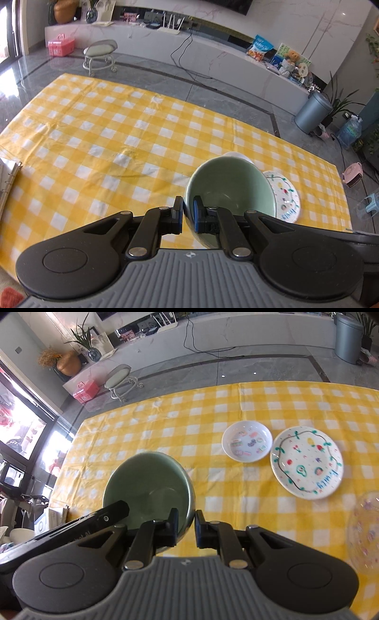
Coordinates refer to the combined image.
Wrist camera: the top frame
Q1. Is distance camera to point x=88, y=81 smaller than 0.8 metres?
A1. Yep

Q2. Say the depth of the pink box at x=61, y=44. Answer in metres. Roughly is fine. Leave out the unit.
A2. 1.13

